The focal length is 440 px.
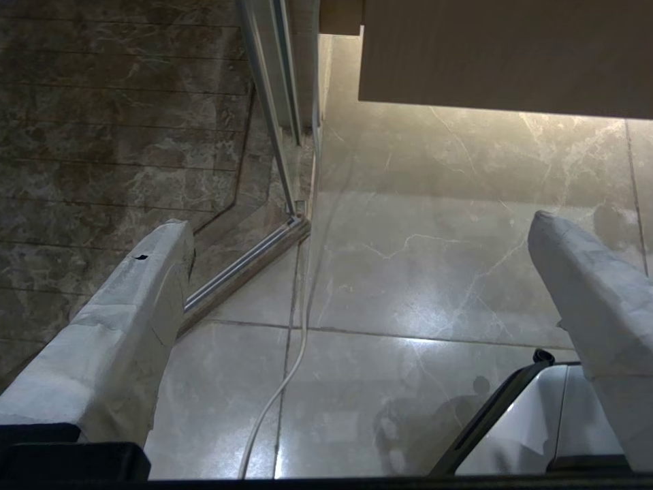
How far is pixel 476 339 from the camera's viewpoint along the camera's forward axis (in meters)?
0.685

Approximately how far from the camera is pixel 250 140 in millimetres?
788

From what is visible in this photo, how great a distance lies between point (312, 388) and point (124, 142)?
52.8 centimetres

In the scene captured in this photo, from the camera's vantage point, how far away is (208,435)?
2.094ft

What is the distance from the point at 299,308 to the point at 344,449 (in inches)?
8.53

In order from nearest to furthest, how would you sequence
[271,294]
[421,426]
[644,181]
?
[421,426], [271,294], [644,181]

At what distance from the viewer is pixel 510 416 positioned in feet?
1.445

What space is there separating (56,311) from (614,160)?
0.963 meters

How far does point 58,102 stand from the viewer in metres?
0.798

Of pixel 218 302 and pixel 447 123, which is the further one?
pixel 447 123

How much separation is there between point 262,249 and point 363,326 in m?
0.200

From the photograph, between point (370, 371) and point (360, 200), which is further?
point (360, 200)

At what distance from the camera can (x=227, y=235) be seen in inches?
28.04

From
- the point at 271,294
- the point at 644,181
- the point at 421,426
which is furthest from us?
the point at 644,181

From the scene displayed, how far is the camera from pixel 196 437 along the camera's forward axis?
63.7 cm

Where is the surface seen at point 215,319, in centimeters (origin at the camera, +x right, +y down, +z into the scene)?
(-17.7, 11.8, 69.1)

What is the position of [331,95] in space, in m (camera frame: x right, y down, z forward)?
(0.007, -0.278, 0.827)

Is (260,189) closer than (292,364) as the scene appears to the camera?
No

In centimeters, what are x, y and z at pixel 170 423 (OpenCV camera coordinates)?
(-23.2, 26.3, 64.3)

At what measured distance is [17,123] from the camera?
78.1 cm

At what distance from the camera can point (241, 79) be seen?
0.824 m

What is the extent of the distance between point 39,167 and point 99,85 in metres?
0.188

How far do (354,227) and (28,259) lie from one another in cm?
52.7
